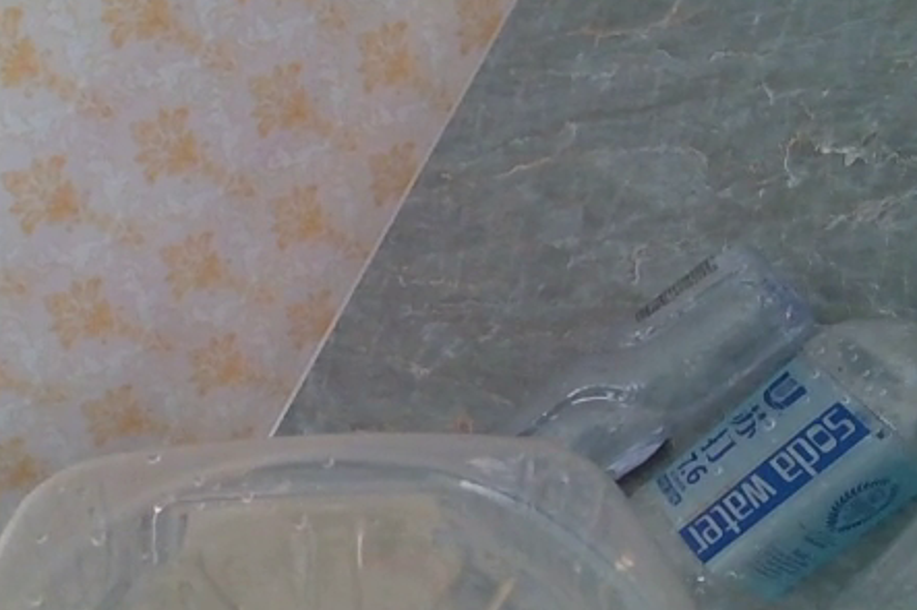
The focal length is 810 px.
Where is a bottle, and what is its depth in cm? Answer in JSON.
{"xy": [835, 443], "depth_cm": 28.4}
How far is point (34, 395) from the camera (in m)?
0.62
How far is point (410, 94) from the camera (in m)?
0.66
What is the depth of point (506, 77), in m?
0.57
